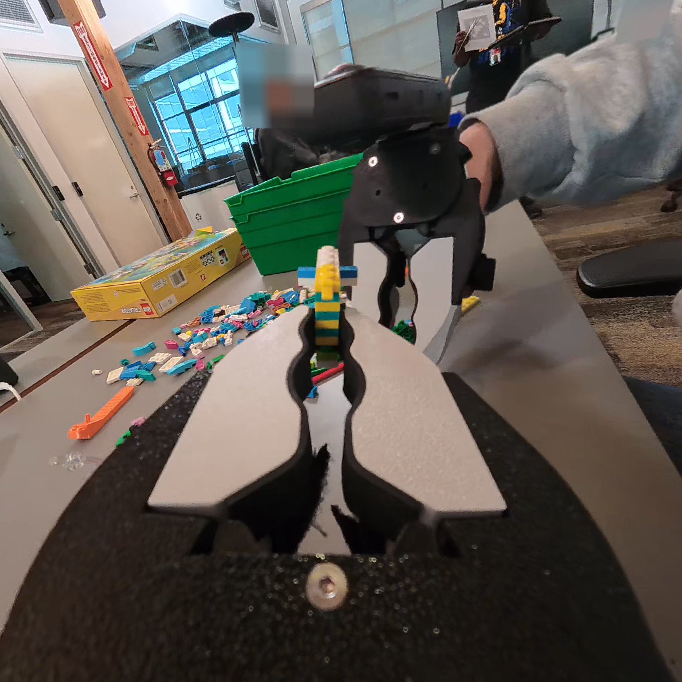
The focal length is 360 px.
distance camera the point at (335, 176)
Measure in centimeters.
47 centimeters
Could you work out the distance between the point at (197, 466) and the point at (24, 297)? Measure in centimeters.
586 centimeters
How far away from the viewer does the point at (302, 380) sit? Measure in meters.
0.10 meters
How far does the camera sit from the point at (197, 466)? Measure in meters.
0.07 meters
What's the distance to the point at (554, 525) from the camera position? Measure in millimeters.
63 millimeters
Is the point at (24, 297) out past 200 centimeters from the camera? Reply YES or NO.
YES
